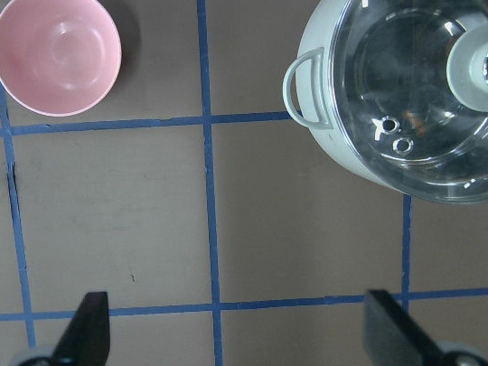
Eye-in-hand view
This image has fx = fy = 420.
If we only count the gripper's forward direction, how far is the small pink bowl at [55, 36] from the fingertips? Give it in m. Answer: Measured along the approach axis, the fingertips are short of the small pink bowl at [55, 36] by 0.33 metres.
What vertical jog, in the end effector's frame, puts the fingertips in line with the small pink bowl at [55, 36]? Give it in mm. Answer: The up/down offset of the small pink bowl at [55, 36] from the tool axis, in the gripper's frame, is 152 millimetres up.
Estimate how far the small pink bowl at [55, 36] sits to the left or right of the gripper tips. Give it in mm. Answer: The left/right gap between the gripper fingers and the small pink bowl at [55, 36] measures 177 millimetres left.
